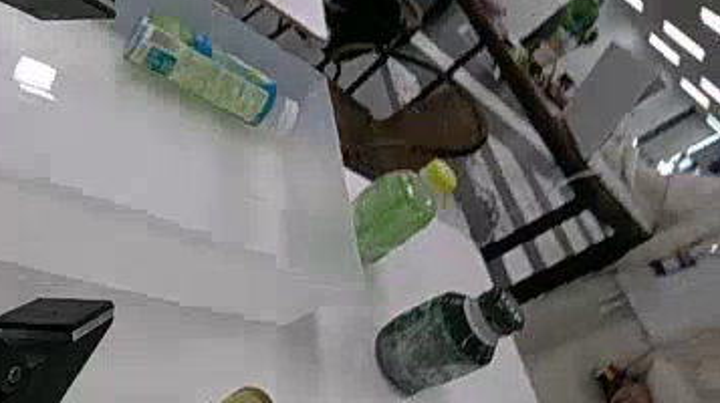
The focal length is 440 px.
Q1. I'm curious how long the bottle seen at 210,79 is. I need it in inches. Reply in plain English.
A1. The maximum extent of the bottle seen at 210,79 is roughly 5.9in.

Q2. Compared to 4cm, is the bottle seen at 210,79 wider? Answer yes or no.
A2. yes

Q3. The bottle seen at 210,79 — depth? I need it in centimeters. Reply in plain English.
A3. From the viewpoint of this photo, the bottle seen at 210,79 is 41.9cm away.

